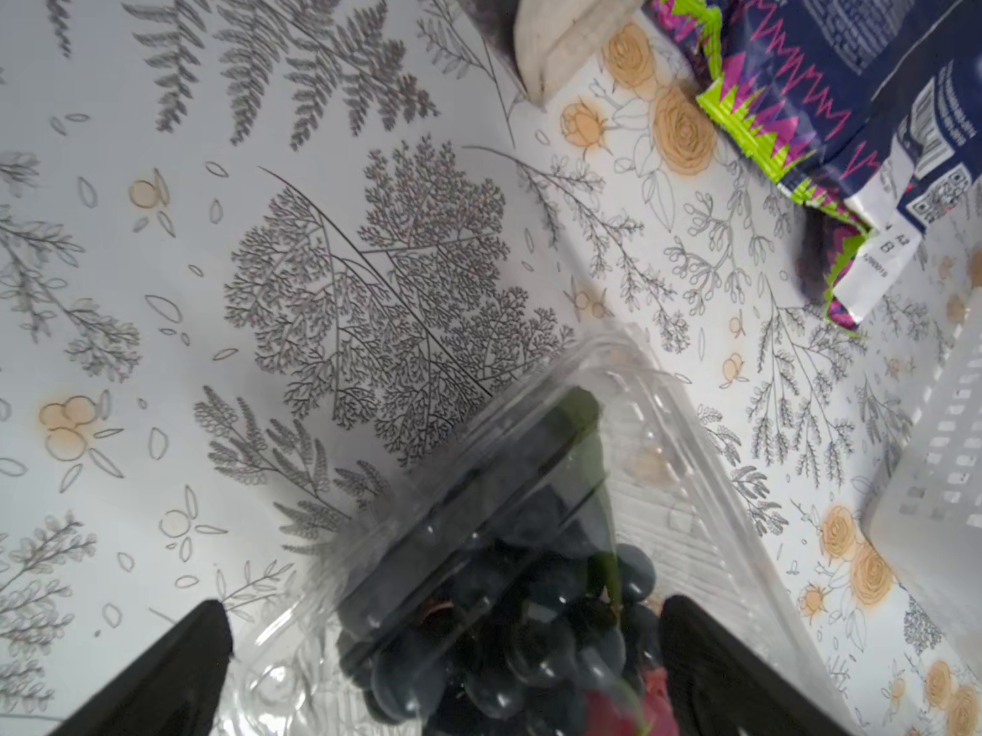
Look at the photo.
Fingertips to the white perforated plastic basket at (954, 484), what's the distance, in millimeters? -> 281
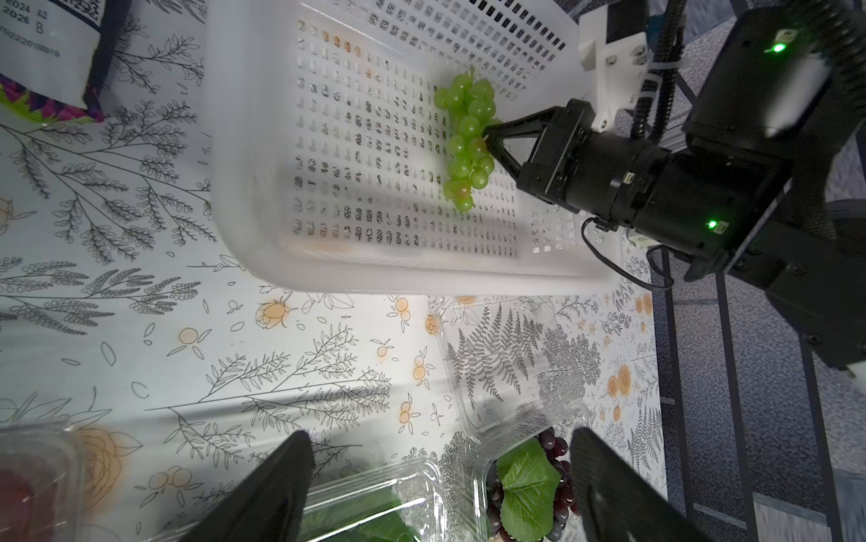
Fingertips to the white perforated basket at (332, 209), what's the distance, in millimeters? -> 199
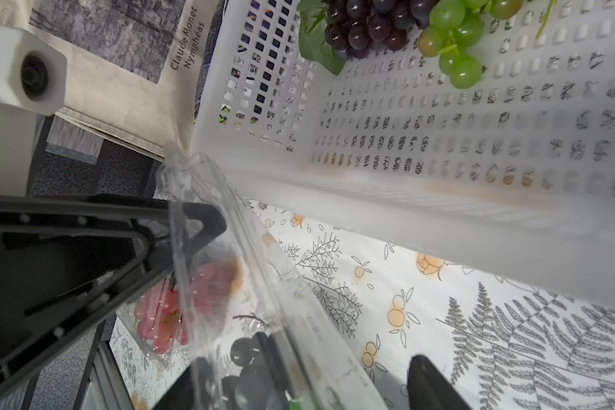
Fingertips to the white perforated plastic basket at (566, 176), what's the distance, in millimeters? -> 171
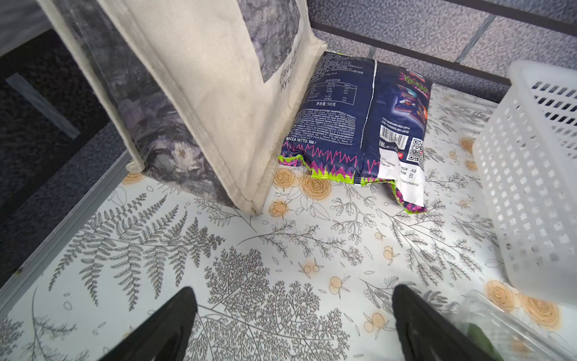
Fingertips to the white perforated plastic basket at (526, 143), what's the distance, in millimeters? -> 283
